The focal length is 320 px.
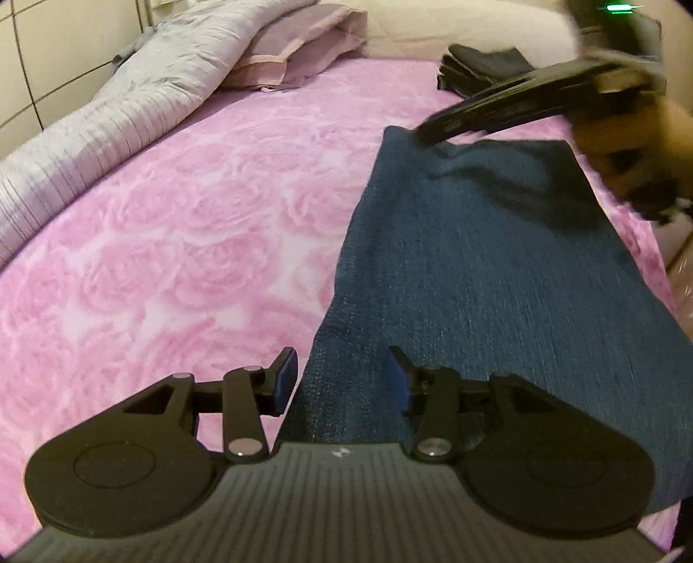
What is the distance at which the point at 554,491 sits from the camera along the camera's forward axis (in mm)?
39

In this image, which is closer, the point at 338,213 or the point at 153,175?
the point at 338,213

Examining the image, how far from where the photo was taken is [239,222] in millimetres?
309

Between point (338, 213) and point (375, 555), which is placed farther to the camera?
point (338, 213)

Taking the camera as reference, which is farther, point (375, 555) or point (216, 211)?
point (216, 211)

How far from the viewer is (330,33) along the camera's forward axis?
762 mm

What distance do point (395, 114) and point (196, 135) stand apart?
1.175 ft

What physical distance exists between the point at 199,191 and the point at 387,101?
408 mm

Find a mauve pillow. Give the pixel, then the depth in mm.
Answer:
(298, 48), 656 mm

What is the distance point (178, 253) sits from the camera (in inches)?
11.14

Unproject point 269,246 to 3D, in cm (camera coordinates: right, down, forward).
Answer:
(-6.5, -2.9, 28.1)

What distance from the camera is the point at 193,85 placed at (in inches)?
21.66

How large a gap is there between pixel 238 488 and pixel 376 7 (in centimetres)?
118.9

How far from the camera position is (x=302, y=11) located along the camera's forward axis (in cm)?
69.1

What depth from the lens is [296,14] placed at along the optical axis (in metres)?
0.679

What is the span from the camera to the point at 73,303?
0.805ft

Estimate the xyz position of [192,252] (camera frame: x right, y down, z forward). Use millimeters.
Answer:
(-142, -25, 283)

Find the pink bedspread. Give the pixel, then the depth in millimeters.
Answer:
[181,242], 296 millimeters

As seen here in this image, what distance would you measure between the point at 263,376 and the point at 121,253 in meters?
0.291

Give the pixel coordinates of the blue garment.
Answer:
(484, 269)

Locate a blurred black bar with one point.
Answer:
(520, 100)
